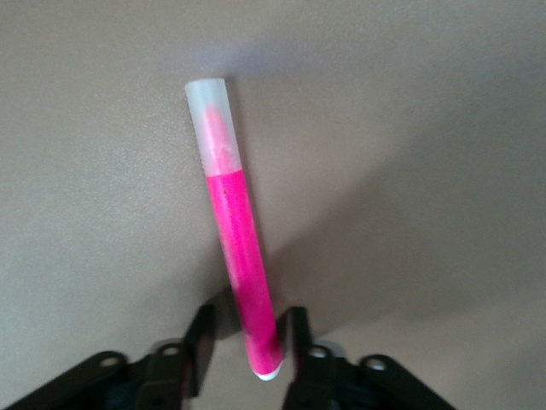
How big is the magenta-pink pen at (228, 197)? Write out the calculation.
Real size ≈ 13.0 cm
Endpoints: (203, 79), (267, 379)
Size in pixels = √((267 - 203)² + (379 - 79)²) = 307 px
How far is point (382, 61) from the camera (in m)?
0.123
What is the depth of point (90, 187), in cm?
13.9
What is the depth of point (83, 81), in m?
0.128
